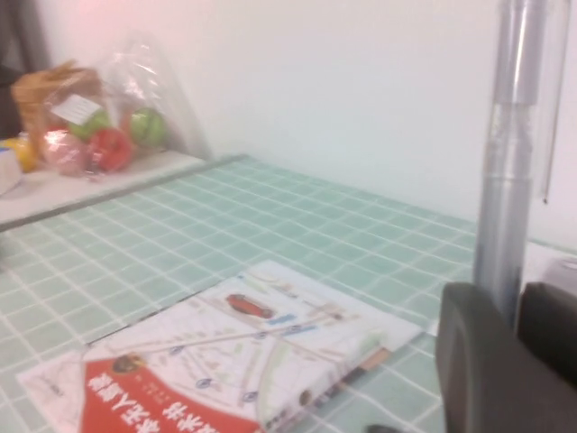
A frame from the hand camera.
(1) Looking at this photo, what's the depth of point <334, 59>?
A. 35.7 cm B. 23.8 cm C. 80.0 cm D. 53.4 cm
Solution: C.
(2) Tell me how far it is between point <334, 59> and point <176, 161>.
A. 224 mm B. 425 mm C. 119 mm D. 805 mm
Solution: B.
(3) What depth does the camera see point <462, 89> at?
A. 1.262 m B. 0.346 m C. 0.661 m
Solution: C.
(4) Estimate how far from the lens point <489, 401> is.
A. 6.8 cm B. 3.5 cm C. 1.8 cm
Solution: A.
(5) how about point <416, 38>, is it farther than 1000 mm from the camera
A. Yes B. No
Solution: B.
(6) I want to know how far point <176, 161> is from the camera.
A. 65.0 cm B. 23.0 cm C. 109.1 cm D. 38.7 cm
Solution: C.
